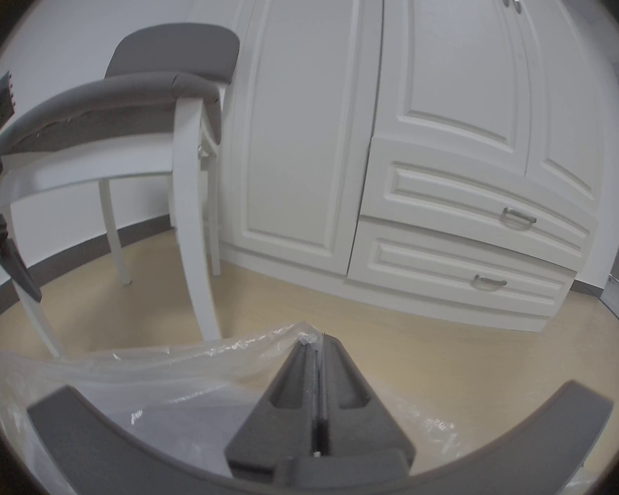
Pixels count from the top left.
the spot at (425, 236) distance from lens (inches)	15.4
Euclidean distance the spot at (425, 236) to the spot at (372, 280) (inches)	7.1
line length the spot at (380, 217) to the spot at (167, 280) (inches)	26.2
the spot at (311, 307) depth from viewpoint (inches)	19.6
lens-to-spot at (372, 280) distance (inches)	18.9
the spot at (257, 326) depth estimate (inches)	16.3
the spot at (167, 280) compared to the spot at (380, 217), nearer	spot at (380, 217)
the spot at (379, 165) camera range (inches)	14.5
